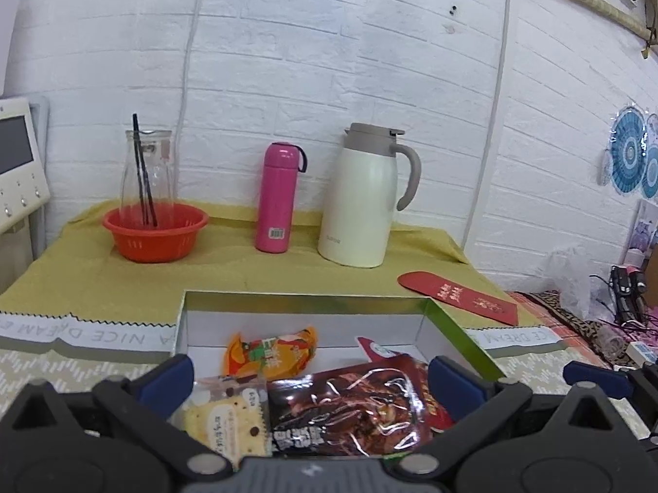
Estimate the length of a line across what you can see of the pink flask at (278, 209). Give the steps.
Actual size ≈ 20.4 cm
Opposite edges: (272, 253), (288, 143)
Size in pixels = √((288 - 272)² + (253 - 143)²) = 111 px
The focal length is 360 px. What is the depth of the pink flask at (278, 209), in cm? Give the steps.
Depth = focal length × actual size / size in pixels = 360 × 20.4 / 111 = 66.2 cm
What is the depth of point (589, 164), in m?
0.841
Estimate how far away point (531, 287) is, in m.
0.973
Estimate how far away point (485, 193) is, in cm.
80.5
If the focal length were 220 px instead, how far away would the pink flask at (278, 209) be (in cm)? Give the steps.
Depth = focal length × actual size / size in pixels = 220 × 20.4 / 111 = 40.4 cm
